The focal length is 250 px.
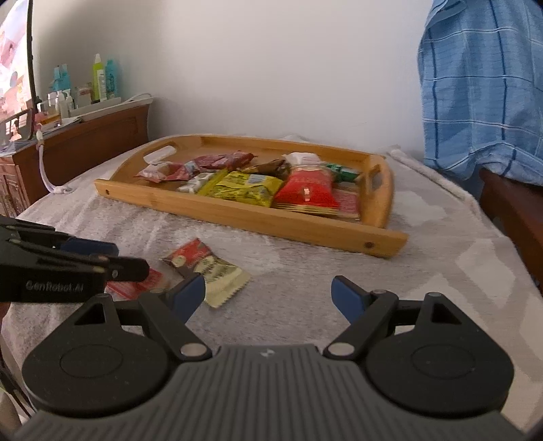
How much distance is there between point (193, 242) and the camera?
214mm

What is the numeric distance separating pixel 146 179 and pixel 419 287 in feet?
1.087

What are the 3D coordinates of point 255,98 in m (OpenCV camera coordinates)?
(-0.040, -0.331, 0.661)

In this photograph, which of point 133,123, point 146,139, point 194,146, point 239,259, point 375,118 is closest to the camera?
point 239,259

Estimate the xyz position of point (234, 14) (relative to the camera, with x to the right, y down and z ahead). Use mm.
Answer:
(-98, -569, 542)

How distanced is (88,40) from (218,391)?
1.259 m

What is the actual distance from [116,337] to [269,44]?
71.6 centimetres

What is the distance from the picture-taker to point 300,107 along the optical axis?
0.637m

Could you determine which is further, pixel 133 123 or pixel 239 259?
pixel 133 123

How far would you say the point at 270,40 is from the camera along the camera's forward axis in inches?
22.14

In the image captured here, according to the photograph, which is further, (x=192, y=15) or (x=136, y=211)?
(x=192, y=15)

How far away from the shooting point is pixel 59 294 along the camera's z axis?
0.293 ft

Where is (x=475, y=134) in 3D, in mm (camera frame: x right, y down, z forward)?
(474, -188, 411)

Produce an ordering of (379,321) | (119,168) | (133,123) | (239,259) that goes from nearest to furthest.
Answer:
(379,321), (239,259), (119,168), (133,123)

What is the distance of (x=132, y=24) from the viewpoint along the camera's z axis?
607 mm

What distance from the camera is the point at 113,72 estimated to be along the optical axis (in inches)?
25.93

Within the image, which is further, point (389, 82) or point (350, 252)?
point (389, 82)

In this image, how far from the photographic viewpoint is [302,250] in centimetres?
21.7

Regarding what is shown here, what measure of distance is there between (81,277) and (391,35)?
71.8 cm

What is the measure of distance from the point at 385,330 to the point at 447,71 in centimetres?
60.3

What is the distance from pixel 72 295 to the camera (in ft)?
0.315

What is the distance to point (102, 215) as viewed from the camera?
267mm

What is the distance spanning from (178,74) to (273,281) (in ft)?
2.473
